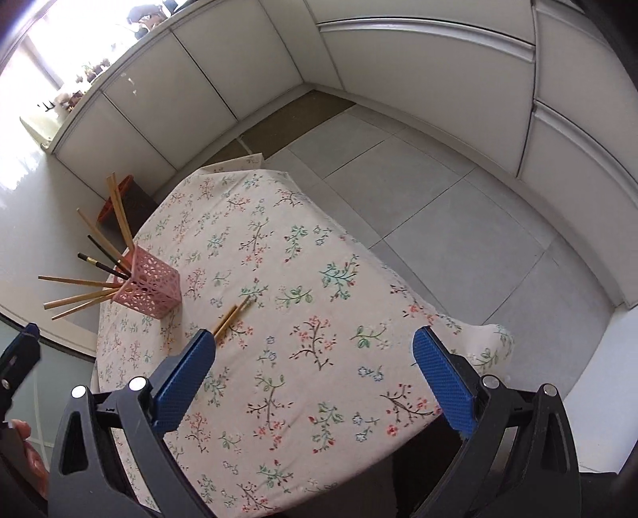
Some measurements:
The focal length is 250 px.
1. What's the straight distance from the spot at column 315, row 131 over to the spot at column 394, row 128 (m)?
0.321 metres
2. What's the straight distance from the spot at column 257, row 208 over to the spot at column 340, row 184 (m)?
0.394 metres
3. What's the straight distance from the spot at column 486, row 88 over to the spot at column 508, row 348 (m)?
0.471 metres
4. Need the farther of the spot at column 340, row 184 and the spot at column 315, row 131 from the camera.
The spot at column 315, row 131
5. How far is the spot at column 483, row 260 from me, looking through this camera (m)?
0.444 metres
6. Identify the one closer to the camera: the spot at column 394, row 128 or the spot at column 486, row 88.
The spot at column 486, row 88
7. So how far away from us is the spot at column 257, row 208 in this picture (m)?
0.368 metres
